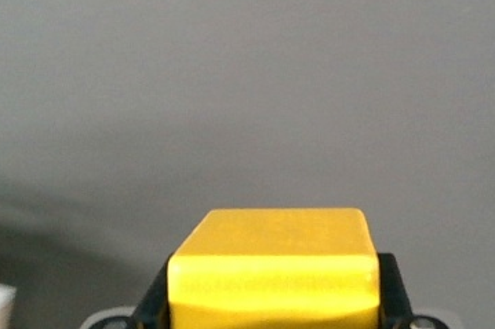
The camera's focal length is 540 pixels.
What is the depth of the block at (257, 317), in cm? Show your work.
Real size ≈ 4.7 cm
Endpoints: (171, 317), (377, 317)
Apparent size = 377 − 171 = 206 px
Distance = focal length × real size / apparent size = 540 × 4.7 / 206 = 12.3 cm
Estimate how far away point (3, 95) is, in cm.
50.8
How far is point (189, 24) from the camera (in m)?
0.484
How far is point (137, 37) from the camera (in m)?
0.489
